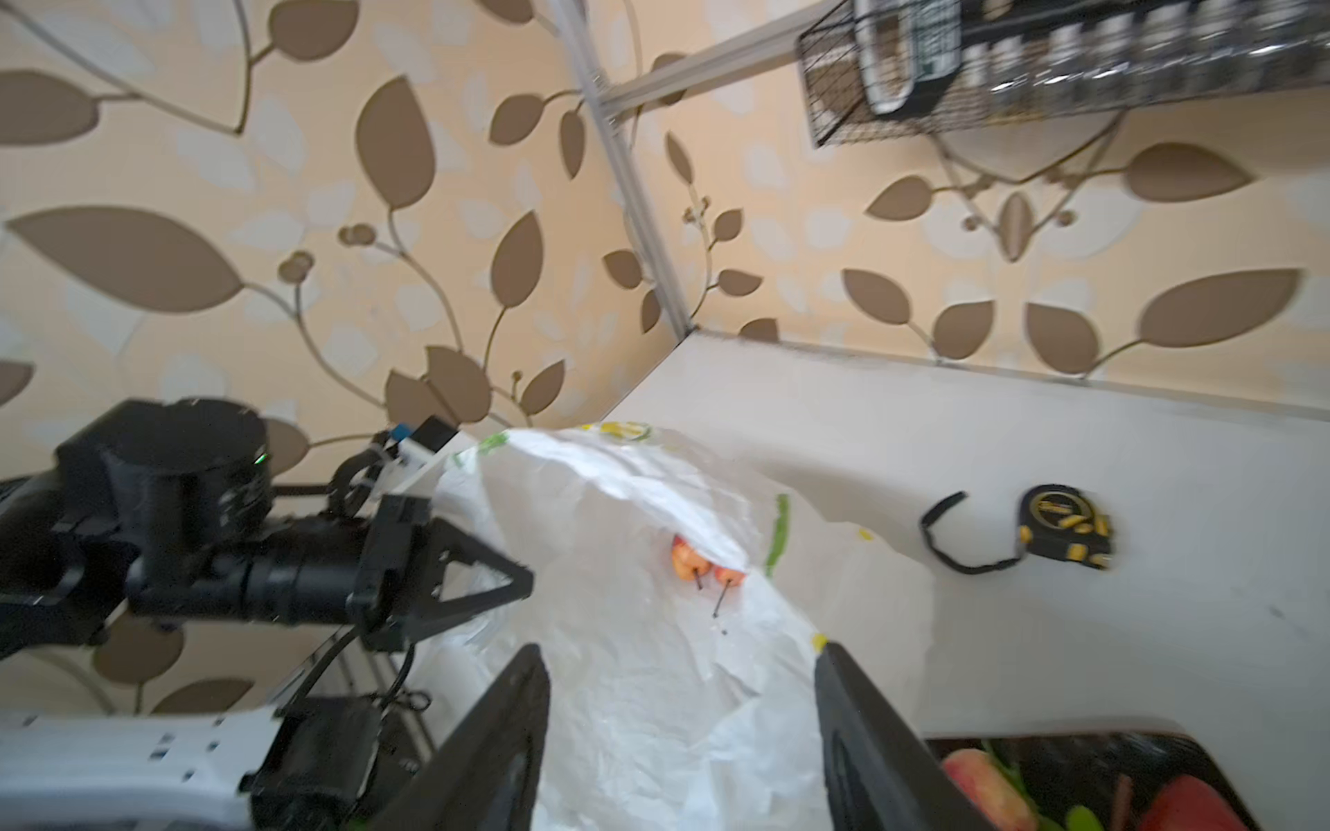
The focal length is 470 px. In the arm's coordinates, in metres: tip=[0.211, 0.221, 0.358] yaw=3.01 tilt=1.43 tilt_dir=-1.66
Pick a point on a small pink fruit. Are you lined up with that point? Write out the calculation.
Small pink fruit: at (967, 766)
Where the gripper would land if lowered vertically: below the picture
Error right in the picture ≈ 0.095 m
Error up in the picture ≈ 0.068 m
Picture right, in the arm's axes = (cos(yaw), sin(yaw)) = (cos(3.01), sin(3.01)) = (-0.991, 0.131)
Picture up, in the arm's axes = (-sin(yaw), cos(yaw)) = (-0.131, -0.991)
Move = error right * picture right + error up * picture up = 0.095 * (-0.991, 0.131) + 0.068 * (-0.131, -0.991) = (-0.103, -0.055) m
Goal = tip + move = (0.211, 0.221) + (-0.103, -0.055) = (0.108, 0.166) m
Length of the move = sqrt((-0.103)^2 + (-0.055)^2) = 0.117 m
Lined up (within 0.02 m)? 0.117 >= 0.02, so no
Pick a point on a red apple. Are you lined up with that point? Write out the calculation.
Red apple: at (1198, 800)
Where the gripper would land if lowered vertically: below the picture
Error right in the picture ≈ 0.203 m
Error up in the picture ≈ 0.041 m
Picture right, in the arm's axes = (cos(yaw), sin(yaw)) = (cos(3.01), sin(3.01)) = (-0.991, 0.131)
Picture up, in the arm's axes = (-sin(yaw), cos(yaw)) = (-0.131, -0.991)
Move = error right * picture right + error up * picture up = 0.203 * (-0.991, 0.131) + 0.041 * (-0.131, -0.991) = (-0.207, -0.014) m
Goal = tip + move = (0.211, 0.221) + (-0.207, -0.014) = (0.004, 0.207) m
Length of the move = sqrt((-0.207)^2 + (-0.014)^2) = 0.207 m
Lined up (within 0.02 m)? 0.207 >= 0.02, so no
